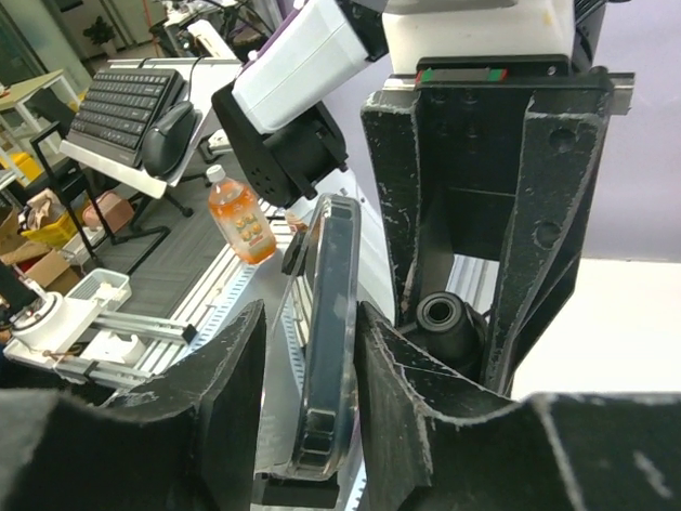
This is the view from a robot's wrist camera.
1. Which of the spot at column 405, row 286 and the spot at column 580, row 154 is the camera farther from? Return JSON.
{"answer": "spot at column 405, row 286"}
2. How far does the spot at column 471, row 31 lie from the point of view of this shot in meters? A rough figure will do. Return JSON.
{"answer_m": 0.16}
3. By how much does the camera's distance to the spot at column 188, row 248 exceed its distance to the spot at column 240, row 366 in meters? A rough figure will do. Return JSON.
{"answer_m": 2.46}
